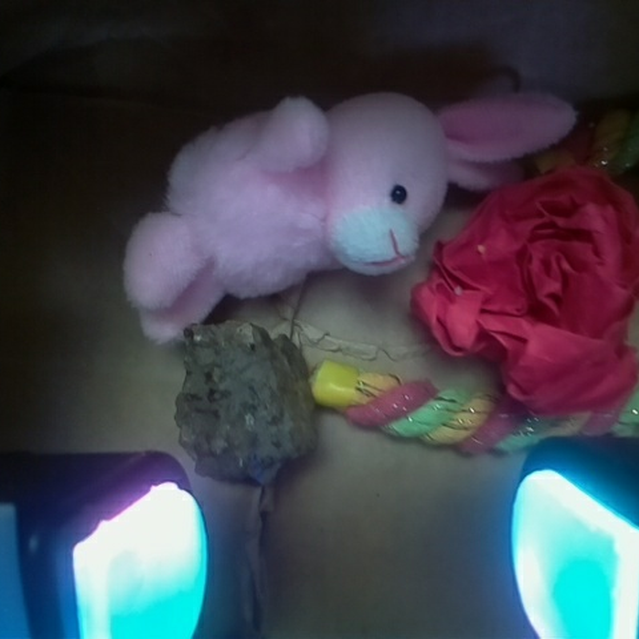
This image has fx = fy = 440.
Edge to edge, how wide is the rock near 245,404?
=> 3.3cm
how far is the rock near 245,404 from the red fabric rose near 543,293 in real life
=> 7.1cm
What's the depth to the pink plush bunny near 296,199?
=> 8.9cm
